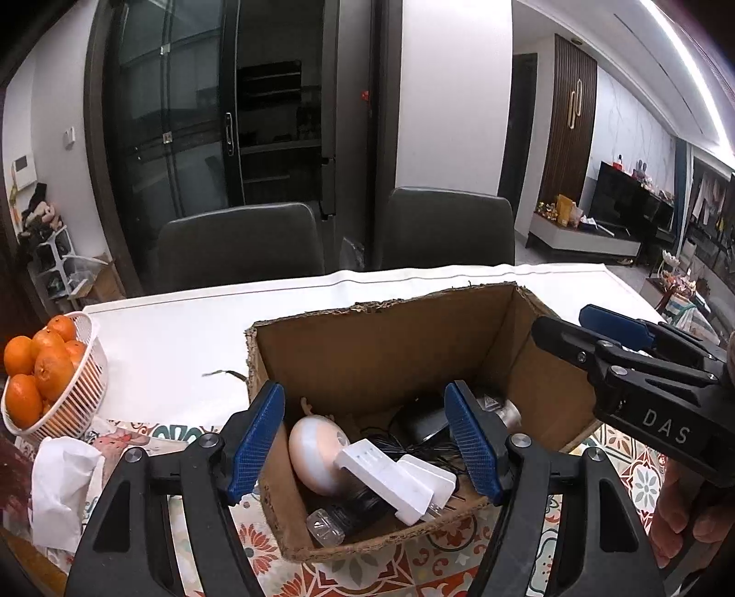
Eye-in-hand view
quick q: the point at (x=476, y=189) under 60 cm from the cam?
No.
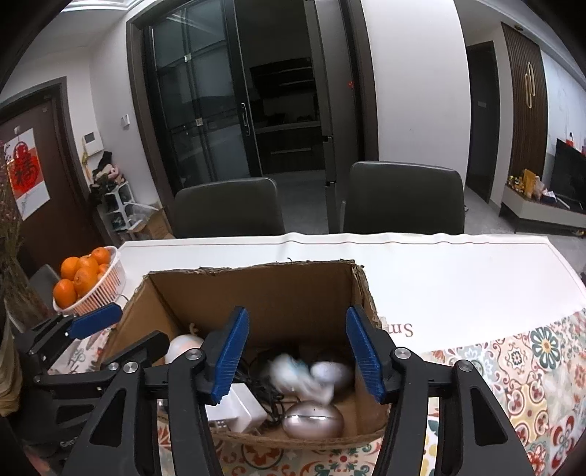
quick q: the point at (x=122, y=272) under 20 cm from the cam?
No.
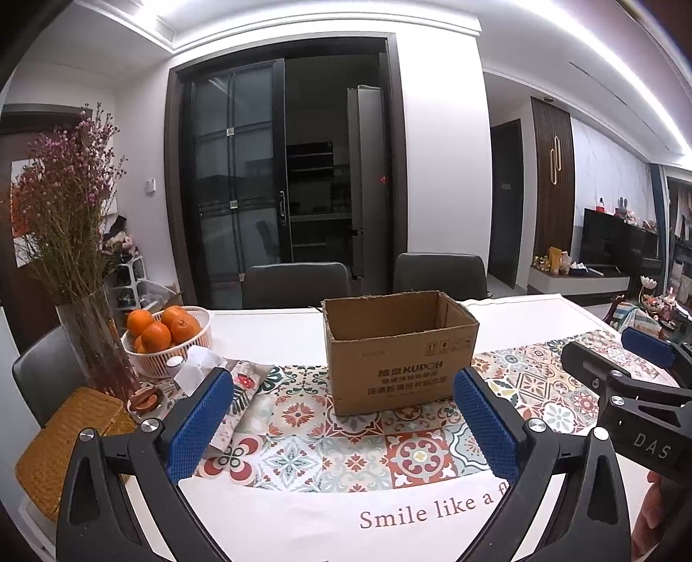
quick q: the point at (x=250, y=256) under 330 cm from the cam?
Yes.
